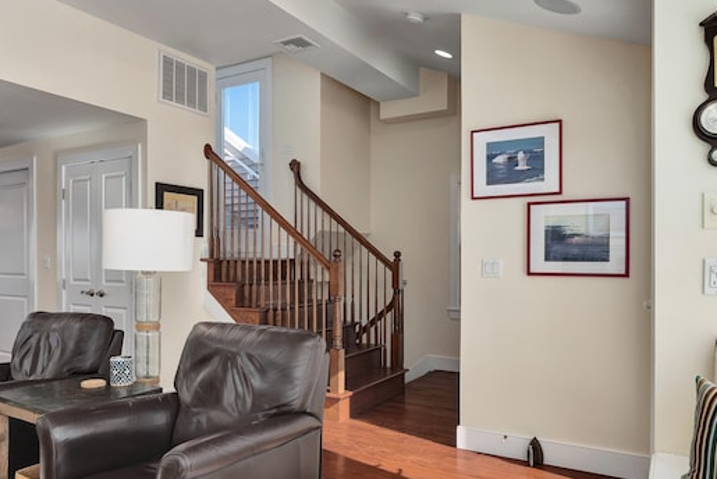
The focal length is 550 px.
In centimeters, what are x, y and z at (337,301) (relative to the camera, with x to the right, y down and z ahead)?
(-16, 46, 409)

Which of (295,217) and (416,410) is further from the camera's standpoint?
(295,217)

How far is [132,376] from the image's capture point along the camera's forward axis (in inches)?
105

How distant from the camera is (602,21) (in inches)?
122

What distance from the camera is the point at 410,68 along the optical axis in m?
5.34

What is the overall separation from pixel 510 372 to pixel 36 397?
105 inches

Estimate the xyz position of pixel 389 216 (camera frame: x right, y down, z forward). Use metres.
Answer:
(0.34, -0.26, 6.22)

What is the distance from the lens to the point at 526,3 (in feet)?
10.5

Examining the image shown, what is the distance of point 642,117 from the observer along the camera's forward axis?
322 centimetres

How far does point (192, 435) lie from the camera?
7.70 ft

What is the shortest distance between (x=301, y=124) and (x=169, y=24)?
1.98 m

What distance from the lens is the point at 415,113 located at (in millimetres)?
5677

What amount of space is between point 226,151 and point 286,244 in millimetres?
1320

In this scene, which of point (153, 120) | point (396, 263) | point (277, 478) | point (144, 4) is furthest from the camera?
point (396, 263)

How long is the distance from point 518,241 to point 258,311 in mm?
2026

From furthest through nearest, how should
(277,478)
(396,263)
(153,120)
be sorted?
1. (396,263)
2. (153,120)
3. (277,478)

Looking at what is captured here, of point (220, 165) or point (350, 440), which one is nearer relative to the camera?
point (350, 440)

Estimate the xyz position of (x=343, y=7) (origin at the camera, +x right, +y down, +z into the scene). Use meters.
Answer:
(-0.12, -1.71, 4.08)

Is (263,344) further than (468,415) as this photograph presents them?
No

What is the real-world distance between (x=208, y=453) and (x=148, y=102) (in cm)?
307

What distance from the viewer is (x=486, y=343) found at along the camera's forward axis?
362 centimetres

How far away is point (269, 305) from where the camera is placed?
448 cm

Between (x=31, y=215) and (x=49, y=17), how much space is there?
2.12m
